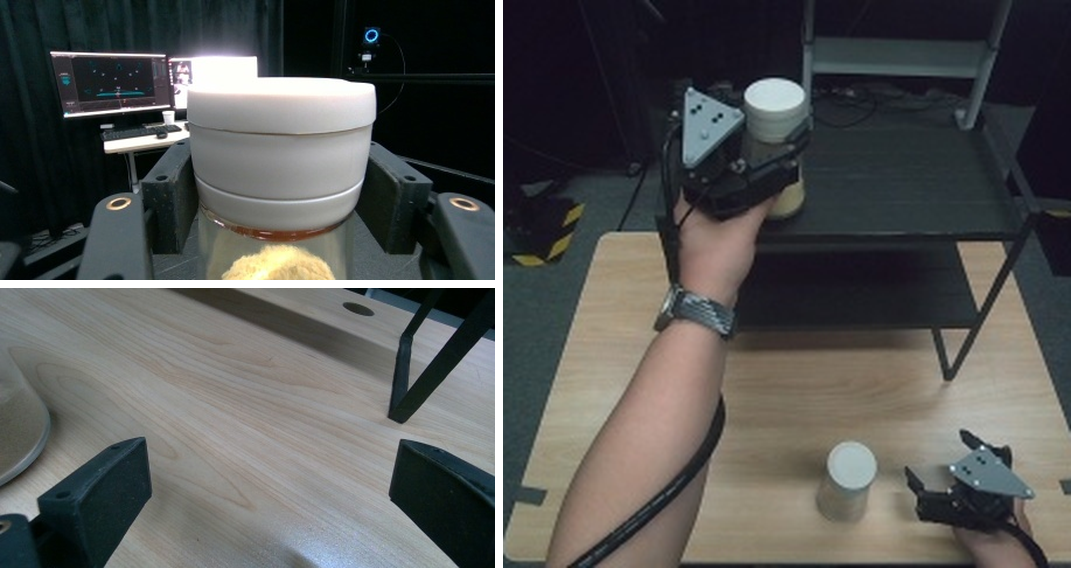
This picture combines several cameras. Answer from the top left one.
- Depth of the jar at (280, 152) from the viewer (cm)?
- 6.2cm
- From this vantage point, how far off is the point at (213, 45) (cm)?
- 222.8cm
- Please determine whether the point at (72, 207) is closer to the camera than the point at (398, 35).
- no
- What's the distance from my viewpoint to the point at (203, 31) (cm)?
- 217.2cm
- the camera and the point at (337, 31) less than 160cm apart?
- yes
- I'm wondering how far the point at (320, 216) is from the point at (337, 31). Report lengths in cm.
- 131.3cm
